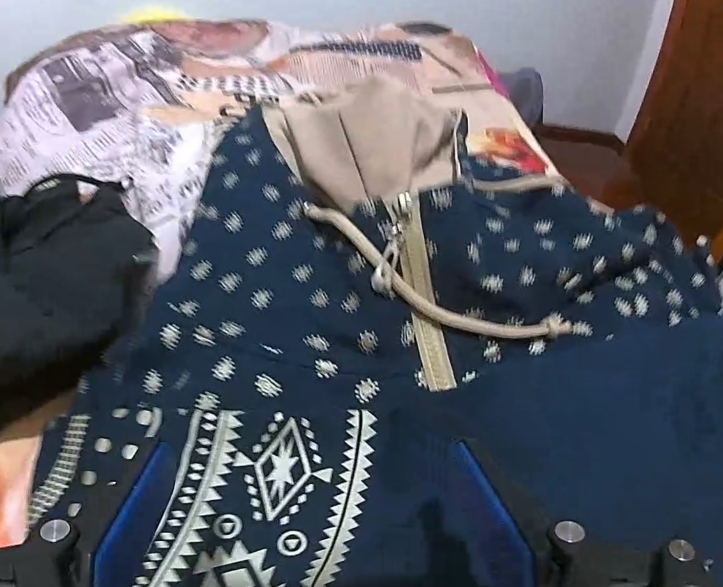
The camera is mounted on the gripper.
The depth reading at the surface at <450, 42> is 625 mm.
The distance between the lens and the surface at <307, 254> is 239 mm.
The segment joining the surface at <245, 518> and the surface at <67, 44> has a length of 615 mm.
